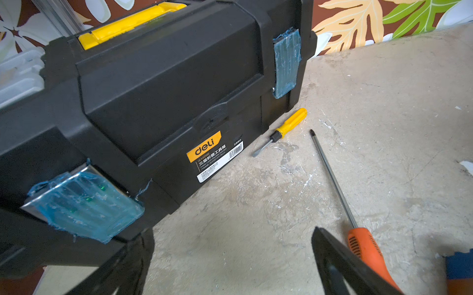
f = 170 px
Input: How far in the gripper's pointing direction does the black toolbox @ column 166, row 89 lie beyond the fingertips?
a) 13 centimeters
b) 8 centimeters
Output: b
Input: From the wrist cam's point of view, where is the orange-handled screwdriver @ column 368, row 253 relative to the gripper's aim, horizontally and vertically?
a) 13 centimeters to the right / 7 centimeters down
b) 13 centimeters to the left / 7 centimeters up
c) 13 centimeters to the left / 7 centimeters down
d) 13 centimeters to the right / 7 centimeters up
Output: a
Input: How much left-right adjustment before the fingers are lined up with the small yellow screwdriver @ column 289, row 127?
a) 9 centimeters to the left
b) 9 centimeters to the right
Output: b
Input: Which way should the end effector shift to line up with the black toolbox @ column 166, row 89, left or right?
a) left
b) right
Output: a
Input: To aim at the black toolbox @ column 166, row 89, must I shift up or down in what my camera sees?
a) down
b) up
Output: b
